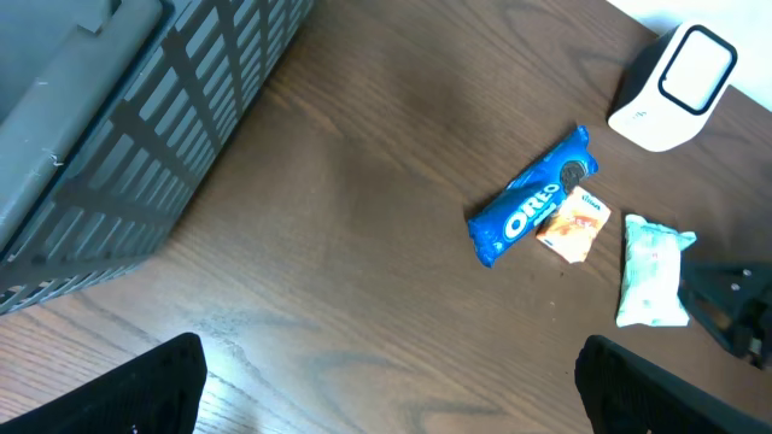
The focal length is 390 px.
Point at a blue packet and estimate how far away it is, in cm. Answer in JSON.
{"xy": [534, 194], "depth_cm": 41.1}
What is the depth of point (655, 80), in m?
0.426
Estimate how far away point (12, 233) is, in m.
0.133
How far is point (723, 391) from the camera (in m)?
0.481
